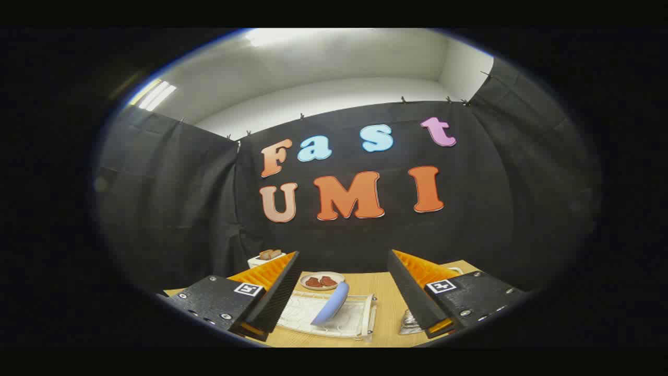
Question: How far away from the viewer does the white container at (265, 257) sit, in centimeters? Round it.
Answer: about 65 cm

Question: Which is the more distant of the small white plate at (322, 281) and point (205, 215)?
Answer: point (205, 215)

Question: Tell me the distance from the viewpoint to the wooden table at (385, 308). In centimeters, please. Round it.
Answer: about 42 cm

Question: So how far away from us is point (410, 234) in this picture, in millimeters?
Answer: about 712 mm

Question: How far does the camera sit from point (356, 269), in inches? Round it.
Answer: about 30 in

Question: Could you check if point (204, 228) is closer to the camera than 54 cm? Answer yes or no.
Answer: no

